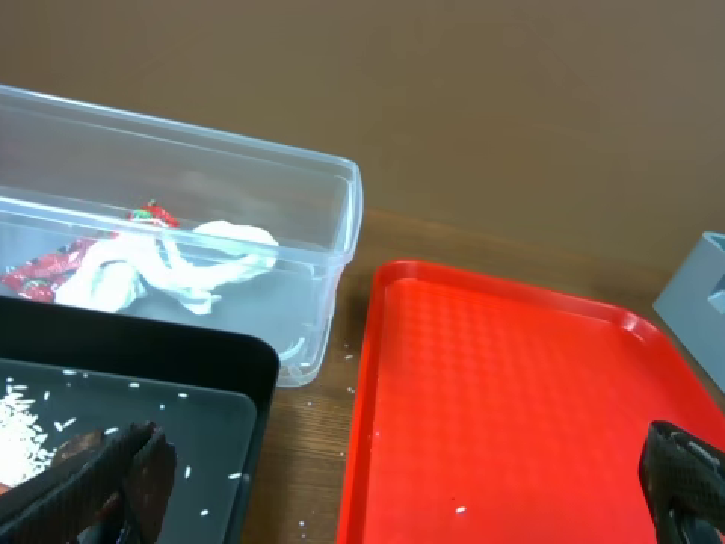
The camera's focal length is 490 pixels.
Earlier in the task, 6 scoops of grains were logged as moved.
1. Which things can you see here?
Clear bin holding white and red items, black tray with white grains, red tray, grey object, gripper fingers
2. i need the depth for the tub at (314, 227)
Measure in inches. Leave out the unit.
18.1
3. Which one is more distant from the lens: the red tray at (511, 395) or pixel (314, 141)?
pixel (314, 141)
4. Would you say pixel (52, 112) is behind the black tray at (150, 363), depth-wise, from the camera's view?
Yes.
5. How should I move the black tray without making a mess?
Keep it level and move it slowly so the loose white grains don't spill.
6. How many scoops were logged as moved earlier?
6 scoops
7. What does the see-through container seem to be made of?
Clear plastic
